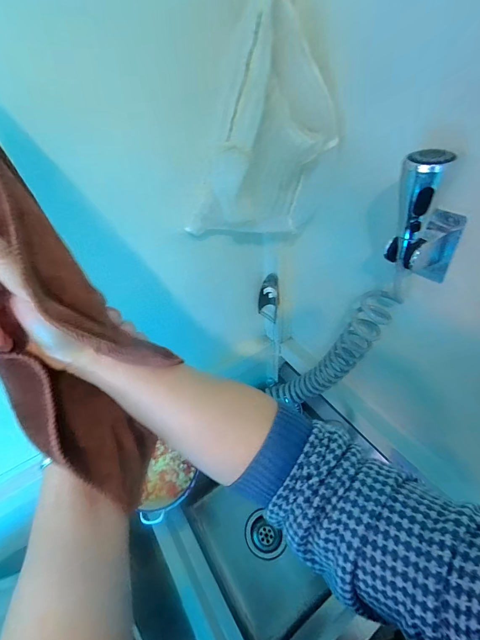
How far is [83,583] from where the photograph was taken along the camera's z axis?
0.637 feet

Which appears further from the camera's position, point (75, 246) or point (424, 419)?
point (424, 419)

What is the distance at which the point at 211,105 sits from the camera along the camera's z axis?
0.400m

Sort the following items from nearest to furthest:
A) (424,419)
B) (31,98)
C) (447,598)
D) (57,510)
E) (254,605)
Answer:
(447,598) < (57,510) < (31,98) < (424,419) < (254,605)

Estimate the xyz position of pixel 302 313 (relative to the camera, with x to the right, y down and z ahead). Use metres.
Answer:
(0.146, -0.015, 0.697)

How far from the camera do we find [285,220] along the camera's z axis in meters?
0.498

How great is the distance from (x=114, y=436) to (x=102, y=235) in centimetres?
31.4

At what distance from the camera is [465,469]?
1.589 ft

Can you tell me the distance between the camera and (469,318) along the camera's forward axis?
1.180 ft

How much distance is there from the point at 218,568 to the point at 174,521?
0.599ft

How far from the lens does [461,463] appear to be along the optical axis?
0.485m

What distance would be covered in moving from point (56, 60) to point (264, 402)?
426 mm

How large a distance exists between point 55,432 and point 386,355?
0.495m

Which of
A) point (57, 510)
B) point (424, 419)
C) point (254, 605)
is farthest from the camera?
point (254, 605)

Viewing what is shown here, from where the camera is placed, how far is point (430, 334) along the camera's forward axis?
42.4cm

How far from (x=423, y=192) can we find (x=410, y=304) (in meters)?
0.183

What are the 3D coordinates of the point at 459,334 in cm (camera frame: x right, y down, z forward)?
(28.1, 1.9, 38.2)

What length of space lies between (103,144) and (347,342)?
1.638 feet

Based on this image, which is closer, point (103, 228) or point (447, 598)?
point (447, 598)

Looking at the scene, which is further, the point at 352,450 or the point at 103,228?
the point at 103,228

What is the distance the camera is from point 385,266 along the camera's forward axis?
462 mm

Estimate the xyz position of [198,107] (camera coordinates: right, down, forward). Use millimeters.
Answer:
(-56, -286, 402)

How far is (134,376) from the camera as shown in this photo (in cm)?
22.3
